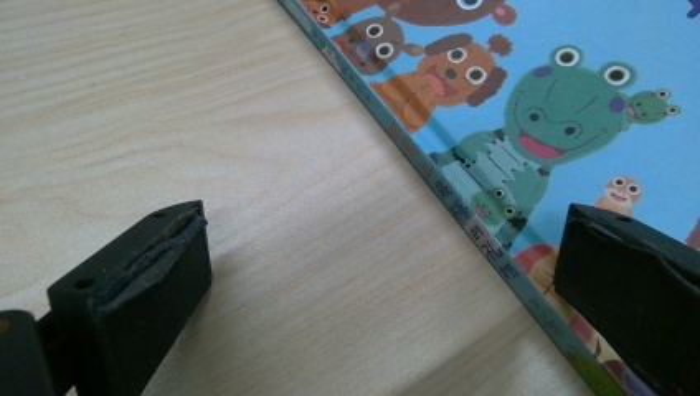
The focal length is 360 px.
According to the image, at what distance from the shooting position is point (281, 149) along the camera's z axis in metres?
0.12

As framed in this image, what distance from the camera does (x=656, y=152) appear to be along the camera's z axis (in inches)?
4.30

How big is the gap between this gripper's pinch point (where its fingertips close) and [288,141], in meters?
0.04

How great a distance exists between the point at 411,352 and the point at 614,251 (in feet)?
0.18

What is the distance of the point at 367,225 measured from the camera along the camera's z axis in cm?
11.4

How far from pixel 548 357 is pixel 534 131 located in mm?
68

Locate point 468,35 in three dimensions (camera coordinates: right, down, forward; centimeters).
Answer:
(4.4, -6.1, 13.3)

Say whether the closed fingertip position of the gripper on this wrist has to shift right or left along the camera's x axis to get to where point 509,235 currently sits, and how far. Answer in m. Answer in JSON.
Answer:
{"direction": "right", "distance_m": 0.034}

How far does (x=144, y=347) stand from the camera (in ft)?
0.21

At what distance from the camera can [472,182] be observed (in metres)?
0.10

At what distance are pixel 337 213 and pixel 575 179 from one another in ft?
0.24

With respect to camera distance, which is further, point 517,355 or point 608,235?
point 517,355

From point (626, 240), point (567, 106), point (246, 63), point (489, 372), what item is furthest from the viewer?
point (246, 63)

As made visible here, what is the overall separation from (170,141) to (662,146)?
0.16 meters

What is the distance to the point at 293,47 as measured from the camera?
0.15 m

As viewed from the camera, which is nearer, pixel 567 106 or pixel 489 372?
pixel 489 372

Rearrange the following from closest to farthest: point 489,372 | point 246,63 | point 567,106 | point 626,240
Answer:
point 626,240 → point 489,372 → point 567,106 → point 246,63

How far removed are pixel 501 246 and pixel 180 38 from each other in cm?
14.1

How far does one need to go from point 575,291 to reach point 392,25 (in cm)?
10.8

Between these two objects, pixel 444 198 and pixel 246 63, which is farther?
pixel 246 63

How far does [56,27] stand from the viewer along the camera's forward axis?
0.456 feet

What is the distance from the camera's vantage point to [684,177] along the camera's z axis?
105mm

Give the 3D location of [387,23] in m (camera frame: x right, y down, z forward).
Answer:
(0.014, -0.067, 0.137)

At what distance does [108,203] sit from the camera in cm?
10.8

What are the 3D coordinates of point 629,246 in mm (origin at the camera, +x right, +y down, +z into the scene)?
(54, 9, 69)

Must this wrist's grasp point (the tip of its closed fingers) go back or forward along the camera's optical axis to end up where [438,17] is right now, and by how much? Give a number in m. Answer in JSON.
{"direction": "forward", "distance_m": 0.026}

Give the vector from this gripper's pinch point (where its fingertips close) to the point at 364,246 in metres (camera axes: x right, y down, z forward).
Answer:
(-0.005, 0.007, -0.003)
